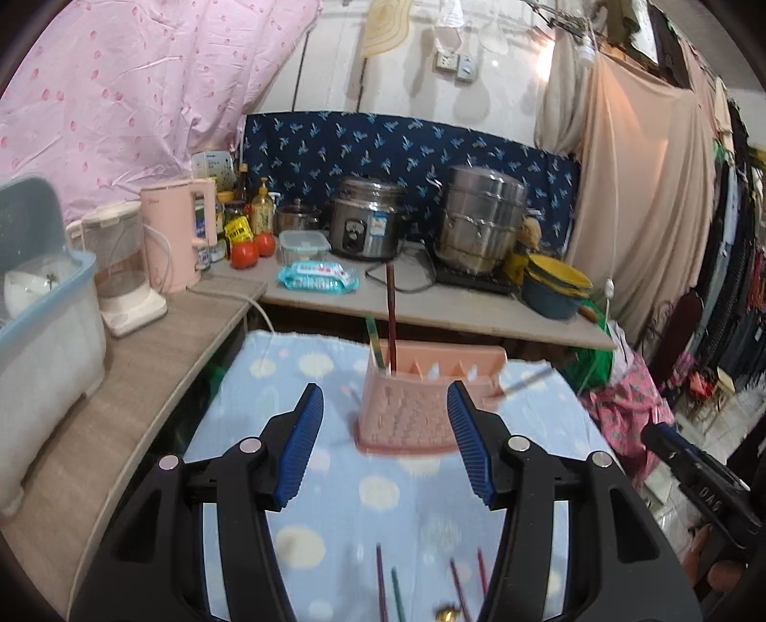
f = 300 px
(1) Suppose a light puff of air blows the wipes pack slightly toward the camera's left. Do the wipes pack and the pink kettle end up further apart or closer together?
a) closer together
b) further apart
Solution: a
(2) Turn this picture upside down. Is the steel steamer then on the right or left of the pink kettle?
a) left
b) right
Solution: a
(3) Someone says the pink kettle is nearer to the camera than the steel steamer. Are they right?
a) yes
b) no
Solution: a
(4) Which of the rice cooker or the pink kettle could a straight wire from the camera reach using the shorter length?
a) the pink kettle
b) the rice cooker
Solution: a
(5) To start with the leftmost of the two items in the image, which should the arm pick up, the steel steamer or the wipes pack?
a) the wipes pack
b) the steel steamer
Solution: a
